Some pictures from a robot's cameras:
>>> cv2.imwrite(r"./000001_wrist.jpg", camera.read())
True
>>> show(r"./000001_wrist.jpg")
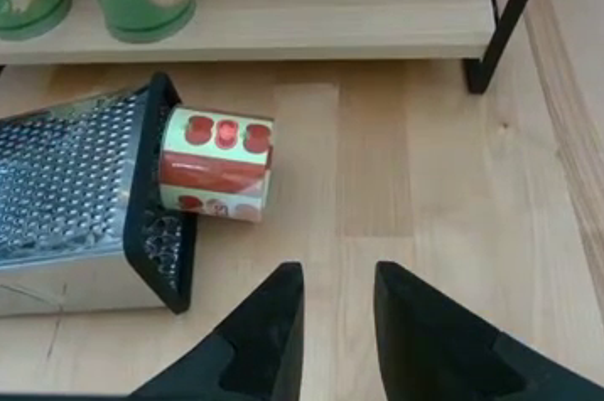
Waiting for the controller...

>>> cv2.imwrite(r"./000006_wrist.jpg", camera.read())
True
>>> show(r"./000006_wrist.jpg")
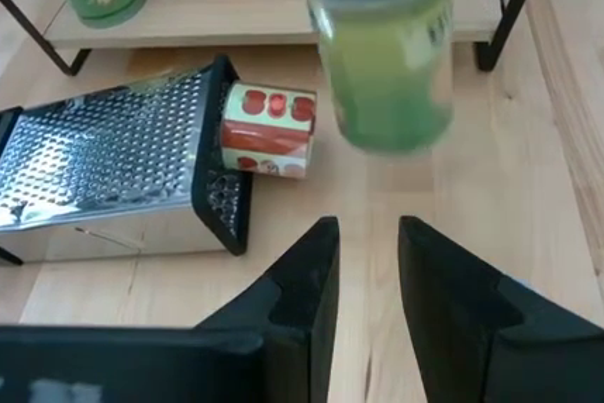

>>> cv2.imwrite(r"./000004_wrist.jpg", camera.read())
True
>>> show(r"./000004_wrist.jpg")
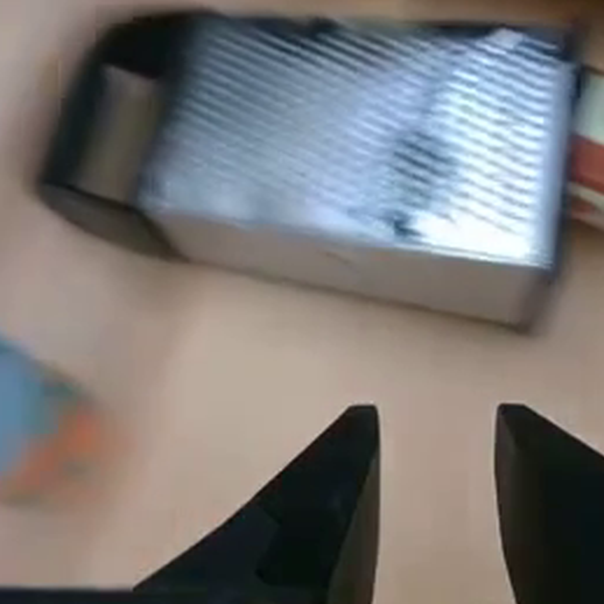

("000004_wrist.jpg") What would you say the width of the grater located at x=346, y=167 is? ~12.0 cm
